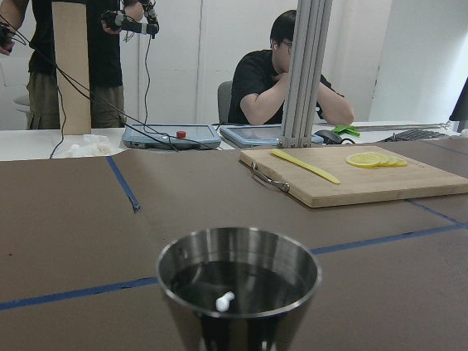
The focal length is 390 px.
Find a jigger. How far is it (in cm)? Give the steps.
Location: (240, 342)
Opposite edges: (166, 303), (307, 303)
Apparent size = 307 - 166 = 141 px
Actual size: about 6.6 cm
Distance from the camera = focal length * actual size / apparent size = 390 * 6.6 / 141 = 18.3 cm
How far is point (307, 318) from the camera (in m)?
0.318
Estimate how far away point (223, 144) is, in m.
1.257
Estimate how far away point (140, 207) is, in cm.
50.5
